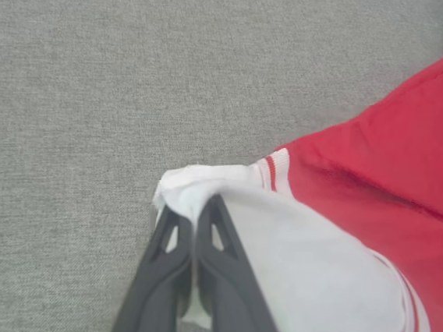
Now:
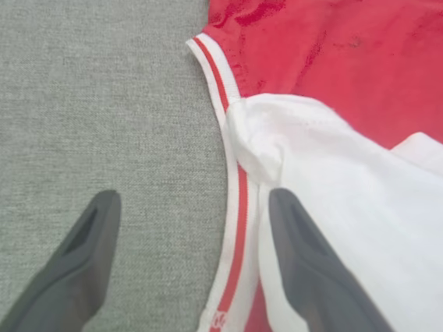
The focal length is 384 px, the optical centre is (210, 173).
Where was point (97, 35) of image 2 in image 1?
[21, 28]
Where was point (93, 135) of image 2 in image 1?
[10, 111]
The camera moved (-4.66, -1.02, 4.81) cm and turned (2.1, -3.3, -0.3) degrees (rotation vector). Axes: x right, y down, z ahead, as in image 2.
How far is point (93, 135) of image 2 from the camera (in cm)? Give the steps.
In image 1: (10, 111)
Lens distortion: small
With the camera's turn undone = (10, 111) rotated by (-2.1, 3.3, 0.3) degrees = (39, 126)
Disparity in x = 39 − 93 = -54 px
Pixels from centre = 39 − 210 = -171 px
Depth = (focal length × move right − pixels from centre × move ahead) ÷ disparity = (384 × (-4.66) − (-171) × 4.81) ÷ (-54) = (-1789.44 − (-822.51)) ÷ (-54) = -966.93 ÷ (-54) = 17.9 cm
